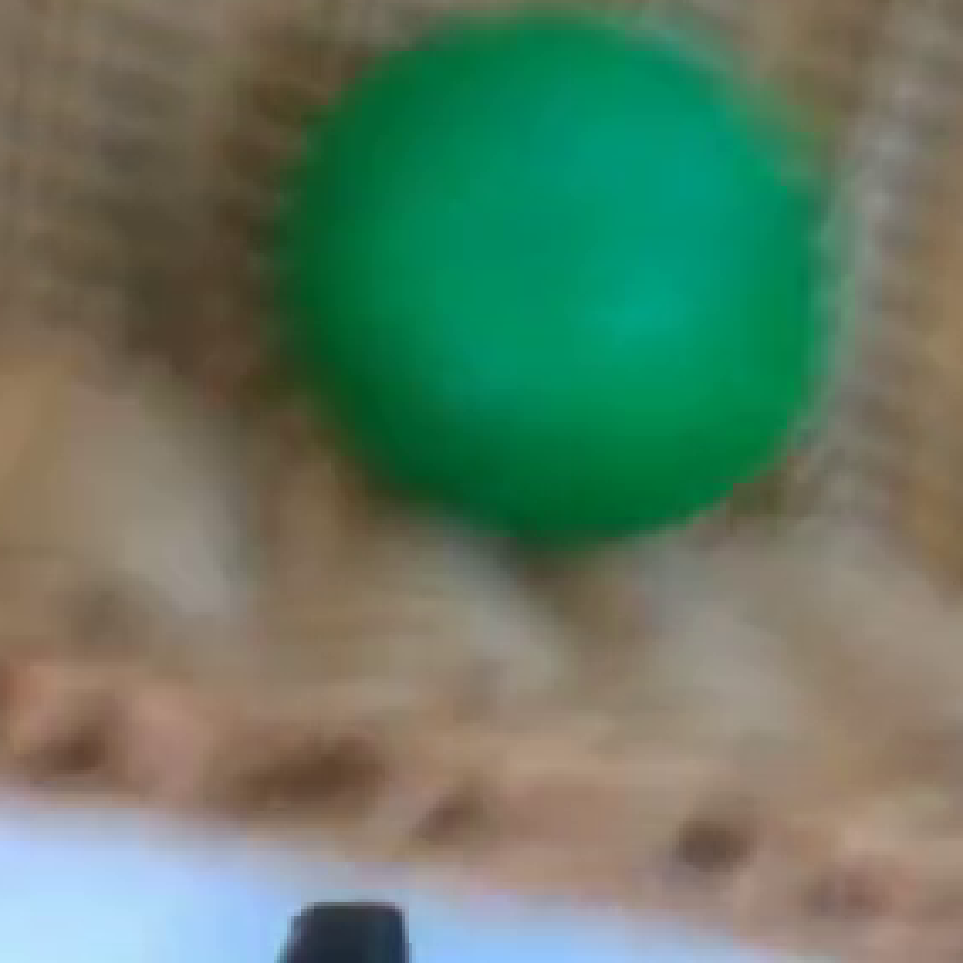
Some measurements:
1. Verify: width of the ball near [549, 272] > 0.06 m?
No.
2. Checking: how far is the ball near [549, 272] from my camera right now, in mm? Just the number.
150
